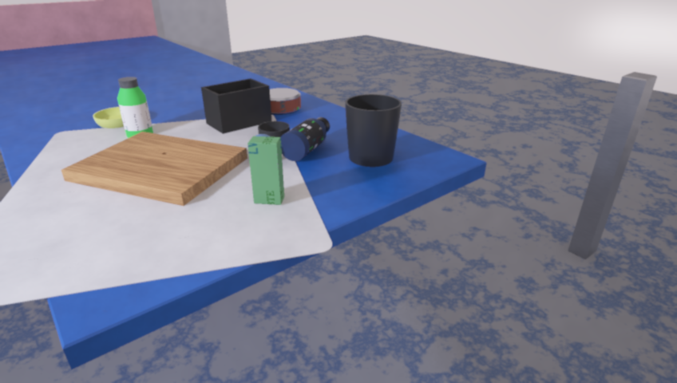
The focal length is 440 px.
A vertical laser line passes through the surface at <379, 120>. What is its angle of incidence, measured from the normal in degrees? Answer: 86
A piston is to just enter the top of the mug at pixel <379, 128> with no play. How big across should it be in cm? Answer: 8
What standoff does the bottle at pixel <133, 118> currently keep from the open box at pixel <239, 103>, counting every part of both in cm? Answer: 10
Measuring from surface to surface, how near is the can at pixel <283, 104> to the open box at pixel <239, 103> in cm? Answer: 2
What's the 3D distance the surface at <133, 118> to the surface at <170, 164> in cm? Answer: 19
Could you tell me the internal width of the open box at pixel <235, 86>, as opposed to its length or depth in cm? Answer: 6
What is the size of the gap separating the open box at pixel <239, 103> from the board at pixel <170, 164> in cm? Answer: 8
